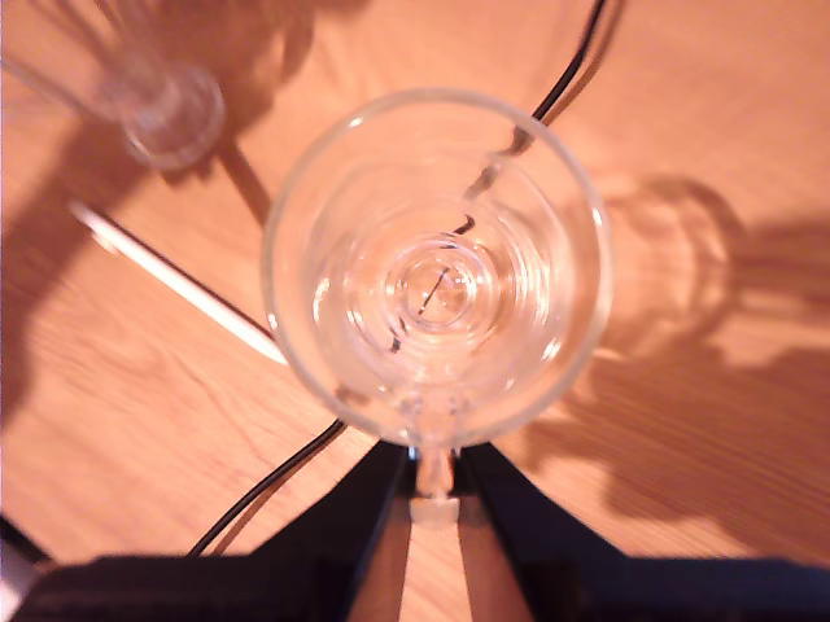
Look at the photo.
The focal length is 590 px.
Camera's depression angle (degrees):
73
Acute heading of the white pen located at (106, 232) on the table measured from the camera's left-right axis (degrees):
32
